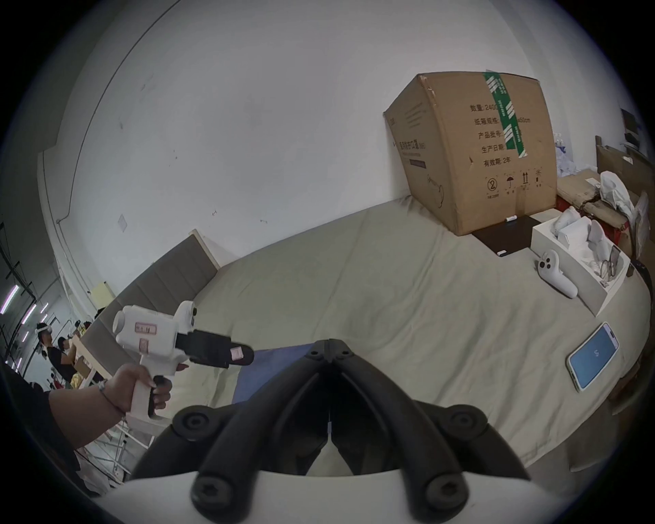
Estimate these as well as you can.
Give me the depth of point 478,366.
(A) 221 mm
(B) 320 mm
A
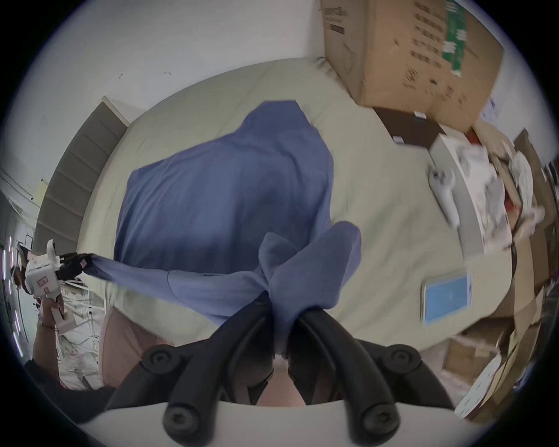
Give me the depth of point 275,152.
(A) 222 mm
(B) 334 mm
B
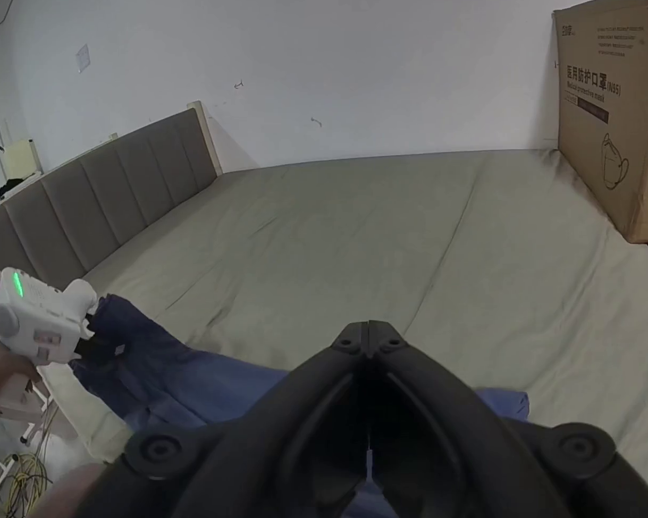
Give me the depth of point 361,227.
(A) 1354 mm
(B) 699 mm
B
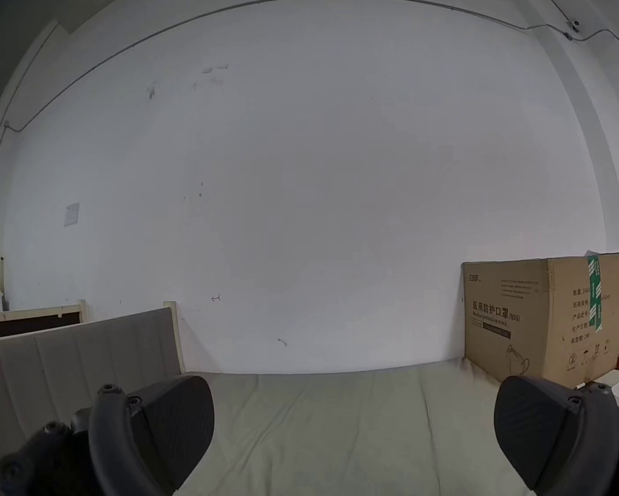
Give me the depth of point 251,96.
(A) 1326 mm
(B) 1954 mm
(C) 2879 mm
A
